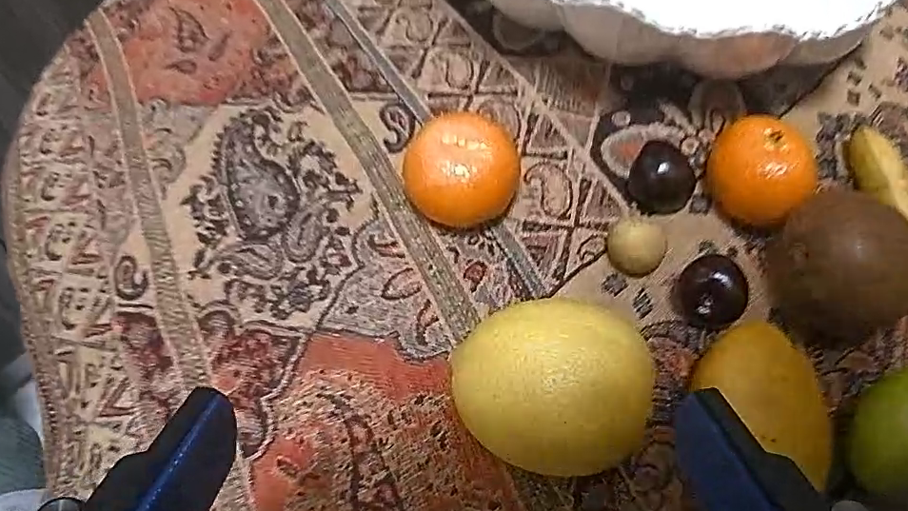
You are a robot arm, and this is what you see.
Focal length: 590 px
Question: Is the breadth of the lemon at pixel (554, 378) smaller than 11 cm?
Options: No | Yes
Answer: Yes

Question: Camera-to-lemon at pixel (554, 378) range?
Options: 72 cm | 33 cm | 15 cm | 156 cm
Answer: 15 cm

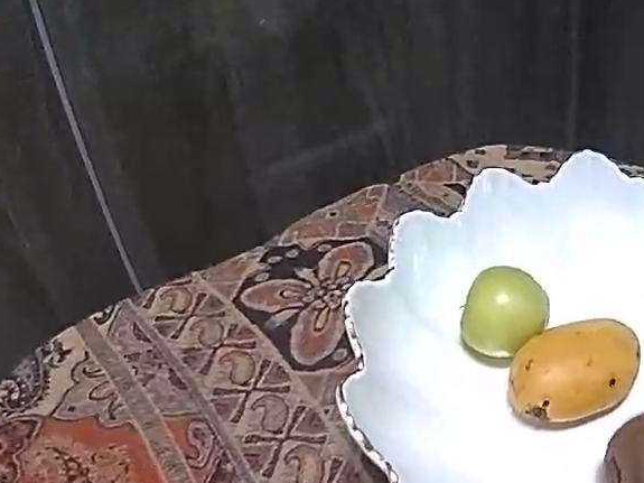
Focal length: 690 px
Question: Is the breadth of the green fruit at pixel (509, 308) smaller than 2 cm?
Options: Yes | No
Answer: No

Question: Camera-to-green fruit at pixel (509, 308) range?
Options: 9 cm | 17 cm | 67 cm | 34 cm
Answer: 34 cm

